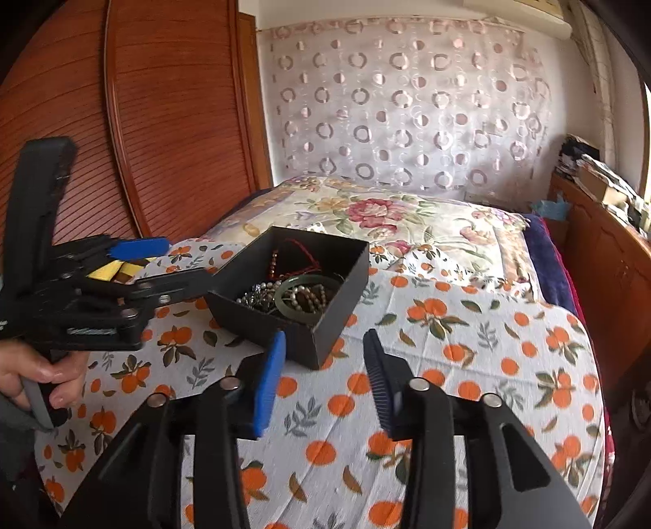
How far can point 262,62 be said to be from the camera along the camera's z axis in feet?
5.201

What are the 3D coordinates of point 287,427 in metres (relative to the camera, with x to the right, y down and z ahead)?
(-0.028, 0.116, 0.164)

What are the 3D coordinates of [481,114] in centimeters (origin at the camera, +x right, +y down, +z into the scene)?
(113.5, -115.7, 126.9)

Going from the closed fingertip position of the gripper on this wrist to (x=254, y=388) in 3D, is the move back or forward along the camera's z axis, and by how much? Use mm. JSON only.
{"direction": "back", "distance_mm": 53}

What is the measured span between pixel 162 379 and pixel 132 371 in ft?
0.168

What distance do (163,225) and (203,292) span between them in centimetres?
90.6

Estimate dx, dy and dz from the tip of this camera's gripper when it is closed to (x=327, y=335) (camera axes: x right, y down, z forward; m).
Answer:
(0.001, 0.013, 0.069)

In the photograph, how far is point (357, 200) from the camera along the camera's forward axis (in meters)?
1.195

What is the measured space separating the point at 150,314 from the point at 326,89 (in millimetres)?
2133

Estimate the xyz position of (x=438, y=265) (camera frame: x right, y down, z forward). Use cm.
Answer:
(27.7, -2.1, 56.5)

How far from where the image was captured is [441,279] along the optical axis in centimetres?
54.5

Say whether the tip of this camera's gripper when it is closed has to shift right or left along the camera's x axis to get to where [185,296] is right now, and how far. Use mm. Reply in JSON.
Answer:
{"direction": "left", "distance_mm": 84}

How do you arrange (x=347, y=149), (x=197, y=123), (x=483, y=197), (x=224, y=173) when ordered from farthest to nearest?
(x=347, y=149), (x=483, y=197), (x=224, y=173), (x=197, y=123)

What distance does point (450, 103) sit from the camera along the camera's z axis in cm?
132.9

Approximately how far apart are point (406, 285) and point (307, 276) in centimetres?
11.3

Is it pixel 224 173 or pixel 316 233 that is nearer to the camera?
pixel 316 233

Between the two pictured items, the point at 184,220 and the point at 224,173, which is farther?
the point at 224,173

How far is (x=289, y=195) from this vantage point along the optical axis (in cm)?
119.9

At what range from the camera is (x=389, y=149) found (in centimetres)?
175.1

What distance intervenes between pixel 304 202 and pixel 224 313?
101.5 centimetres

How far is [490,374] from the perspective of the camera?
174mm

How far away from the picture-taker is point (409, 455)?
13.6 centimetres

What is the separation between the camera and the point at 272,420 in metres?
0.168

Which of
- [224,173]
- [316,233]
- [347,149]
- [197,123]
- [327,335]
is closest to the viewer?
[327,335]

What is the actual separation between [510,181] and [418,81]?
101.7cm

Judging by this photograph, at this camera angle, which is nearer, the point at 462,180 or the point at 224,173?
the point at 224,173

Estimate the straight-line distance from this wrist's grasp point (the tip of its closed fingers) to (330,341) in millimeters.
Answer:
80
